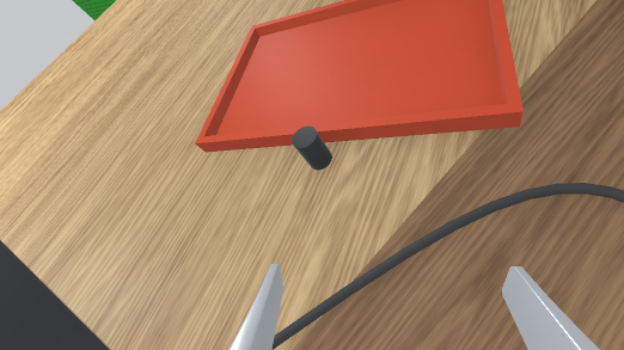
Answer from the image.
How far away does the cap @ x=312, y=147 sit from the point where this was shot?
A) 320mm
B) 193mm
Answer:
B) 193mm
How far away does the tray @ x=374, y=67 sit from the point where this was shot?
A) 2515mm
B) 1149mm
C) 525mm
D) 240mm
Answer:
D) 240mm
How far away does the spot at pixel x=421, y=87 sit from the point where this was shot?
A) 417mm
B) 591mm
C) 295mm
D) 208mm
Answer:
D) 208mm
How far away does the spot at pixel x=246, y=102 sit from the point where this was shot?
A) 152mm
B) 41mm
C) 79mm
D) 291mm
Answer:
D) 291mm
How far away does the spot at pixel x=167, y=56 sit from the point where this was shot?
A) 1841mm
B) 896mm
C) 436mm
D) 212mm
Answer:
C) 436mm
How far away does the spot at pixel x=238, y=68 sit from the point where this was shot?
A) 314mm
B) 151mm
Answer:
A) 314mm
